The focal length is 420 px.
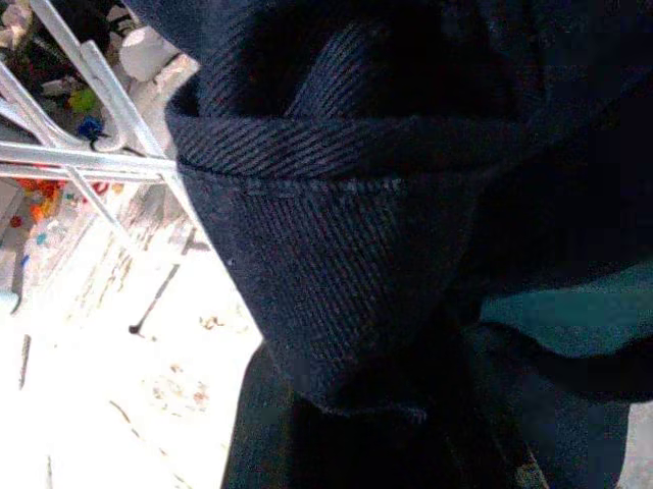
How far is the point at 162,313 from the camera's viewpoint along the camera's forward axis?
42.60 inches

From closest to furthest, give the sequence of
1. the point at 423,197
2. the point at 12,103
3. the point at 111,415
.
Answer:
the point at 423,197 → the point at 12,103 → the point at 111,415

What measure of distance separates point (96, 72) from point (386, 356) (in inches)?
28.78

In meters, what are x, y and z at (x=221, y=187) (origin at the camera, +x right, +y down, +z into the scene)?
(-0.014, -0.007, 0.054)

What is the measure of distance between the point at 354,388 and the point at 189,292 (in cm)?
107.9

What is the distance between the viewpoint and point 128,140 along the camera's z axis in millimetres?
743

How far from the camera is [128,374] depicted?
1.061 metres

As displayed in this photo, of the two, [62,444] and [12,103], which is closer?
[12,103]

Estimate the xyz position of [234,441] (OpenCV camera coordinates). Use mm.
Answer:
(-15, 29, 61)

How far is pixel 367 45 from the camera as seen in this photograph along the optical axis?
5.4 cm

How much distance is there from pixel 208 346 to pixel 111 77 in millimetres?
601

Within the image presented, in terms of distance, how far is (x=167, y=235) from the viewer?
119.7 centimetres

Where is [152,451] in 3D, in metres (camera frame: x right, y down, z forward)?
(-0.411, 0.475, 0.942)

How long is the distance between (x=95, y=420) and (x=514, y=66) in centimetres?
127.6

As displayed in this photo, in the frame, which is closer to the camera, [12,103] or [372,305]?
[372,305]

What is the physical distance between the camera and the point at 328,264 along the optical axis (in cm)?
5.4

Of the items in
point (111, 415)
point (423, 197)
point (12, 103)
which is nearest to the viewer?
point (423, 197)

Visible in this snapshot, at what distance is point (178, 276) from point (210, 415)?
0.380 meters

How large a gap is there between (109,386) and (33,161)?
0.738 meters

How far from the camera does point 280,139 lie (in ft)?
0.167

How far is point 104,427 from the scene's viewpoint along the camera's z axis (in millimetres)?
1034

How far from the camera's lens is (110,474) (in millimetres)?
973

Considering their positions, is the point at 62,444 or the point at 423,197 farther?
the point at 62,444
